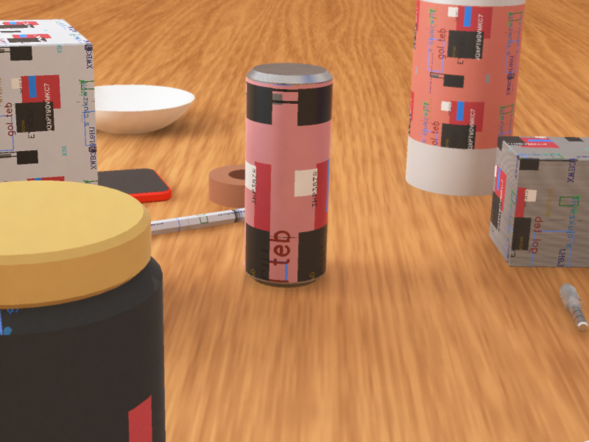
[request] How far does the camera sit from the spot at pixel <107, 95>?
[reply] 1077 mm
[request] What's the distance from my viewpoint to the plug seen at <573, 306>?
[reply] 592 mm
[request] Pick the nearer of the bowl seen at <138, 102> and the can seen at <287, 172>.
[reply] the can
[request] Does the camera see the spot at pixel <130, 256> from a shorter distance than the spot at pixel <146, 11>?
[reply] yep
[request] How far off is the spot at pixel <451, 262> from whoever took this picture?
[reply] 680 mm
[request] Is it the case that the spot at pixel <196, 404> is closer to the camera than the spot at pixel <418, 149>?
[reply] yep
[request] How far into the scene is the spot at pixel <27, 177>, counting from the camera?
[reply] 511 mm
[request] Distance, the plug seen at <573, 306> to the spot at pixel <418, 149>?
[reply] 278 mm
